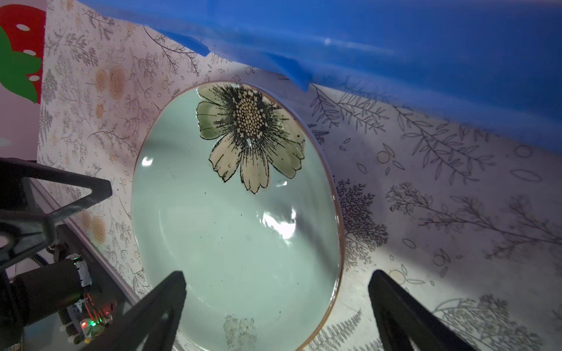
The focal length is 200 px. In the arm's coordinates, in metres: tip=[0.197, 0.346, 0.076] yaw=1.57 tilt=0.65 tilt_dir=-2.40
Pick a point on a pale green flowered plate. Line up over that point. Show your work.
Pale green flowered plate: at (250, 235)
Spot straight below the gripper: (304, 251)
Offset right in the image ≈ -0.046 m
Offset up in the image ≈ 0.003 m
Image right, in the arm's axes = (cos(yaw), sin(yaw)) = (cos(1.57), sin(1.57)) = (0.001, 1.000)
Image up, in the arm's axes = (-sin(yaw), cos(yaw)) = (-1.000, 0.001)
Move = offset right × image right + offset up × image up = -0.046 × (0.001, 1.000) + 0.003 × (-1.000, 0.001) = (-0.003, -0.046) m
New position = tip + move = (0.197, 0.346) + (-0.003, -0.046) = (0.194, 0.300) m
Length of the move = √((-0.003)² + (-0.046)²) = 0.046 m
Lined up before the move (within 0.02 m)? 0.046 ≥ 0.02, so no
